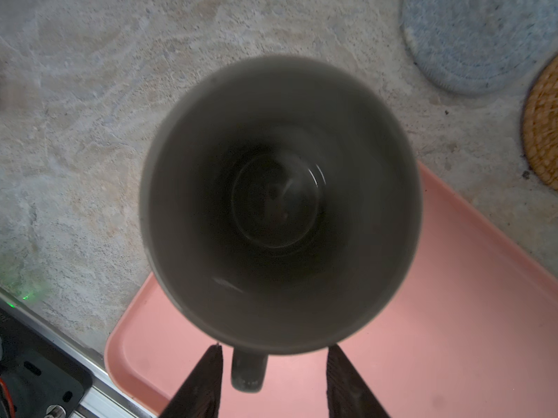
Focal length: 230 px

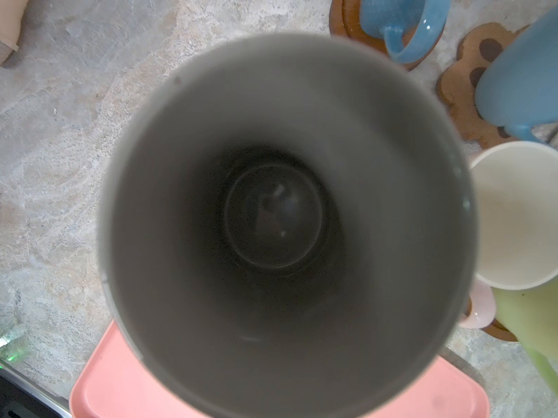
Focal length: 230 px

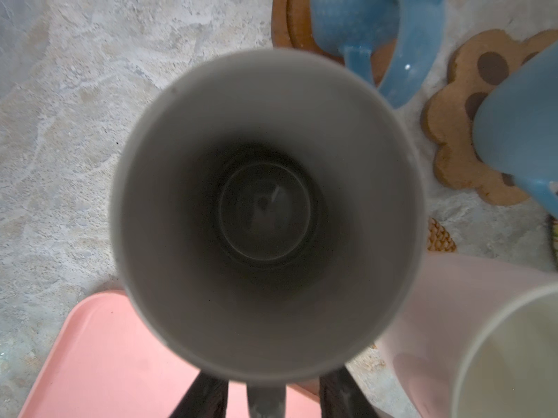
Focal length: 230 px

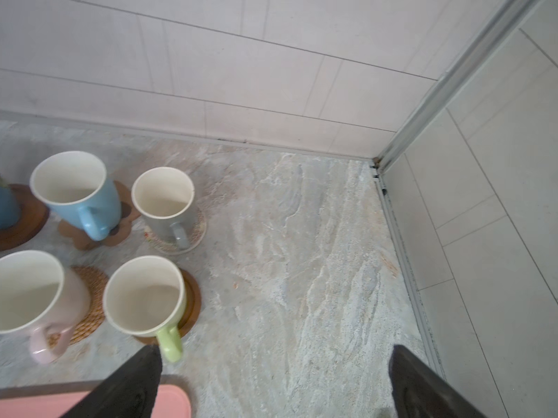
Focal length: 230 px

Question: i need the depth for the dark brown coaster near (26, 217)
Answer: about 35.9 cm

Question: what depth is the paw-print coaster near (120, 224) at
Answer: about 39.0 cm

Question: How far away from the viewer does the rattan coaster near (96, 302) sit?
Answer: about 32.8 cm

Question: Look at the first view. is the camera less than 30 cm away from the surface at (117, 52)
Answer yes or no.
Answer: yes

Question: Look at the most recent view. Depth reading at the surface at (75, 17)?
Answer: about 37.0 cm

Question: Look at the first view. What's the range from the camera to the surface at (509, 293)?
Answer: about 19.1 cm

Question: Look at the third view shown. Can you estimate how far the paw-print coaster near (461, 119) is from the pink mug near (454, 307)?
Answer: about 14.7 cm

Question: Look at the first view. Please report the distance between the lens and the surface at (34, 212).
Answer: about 17.9 cm

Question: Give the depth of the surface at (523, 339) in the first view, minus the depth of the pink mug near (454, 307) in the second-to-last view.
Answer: 10.3 cm

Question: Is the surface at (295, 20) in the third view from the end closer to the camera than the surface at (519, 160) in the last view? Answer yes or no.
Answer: yes

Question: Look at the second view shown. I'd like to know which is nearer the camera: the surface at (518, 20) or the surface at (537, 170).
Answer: the surface at (537, 170)

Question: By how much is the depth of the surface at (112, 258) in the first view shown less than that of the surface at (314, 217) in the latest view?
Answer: 31.4 cm

